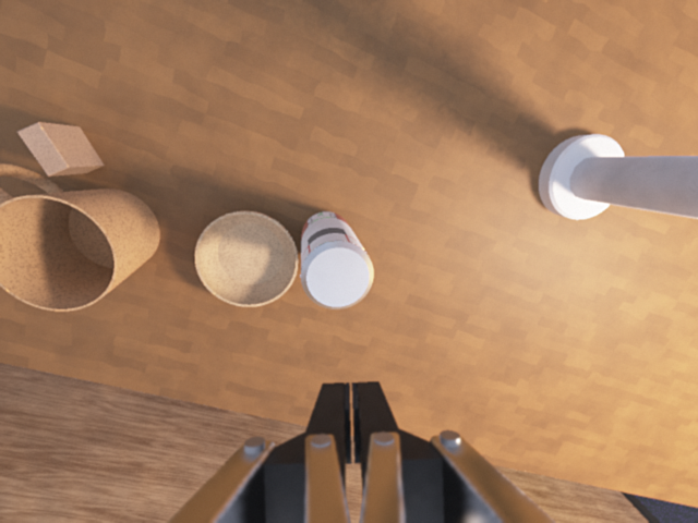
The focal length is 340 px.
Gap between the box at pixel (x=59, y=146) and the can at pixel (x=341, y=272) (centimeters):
19.5cm
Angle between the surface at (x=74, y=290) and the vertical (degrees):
3°
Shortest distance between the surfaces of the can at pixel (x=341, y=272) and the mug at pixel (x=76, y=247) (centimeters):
13.9cm
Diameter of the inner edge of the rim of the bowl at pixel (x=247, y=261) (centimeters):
9.5cm
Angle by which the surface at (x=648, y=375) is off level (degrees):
0°
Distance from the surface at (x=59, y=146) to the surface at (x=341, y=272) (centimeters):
25.0cm
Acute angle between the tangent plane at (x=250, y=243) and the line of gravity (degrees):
90°
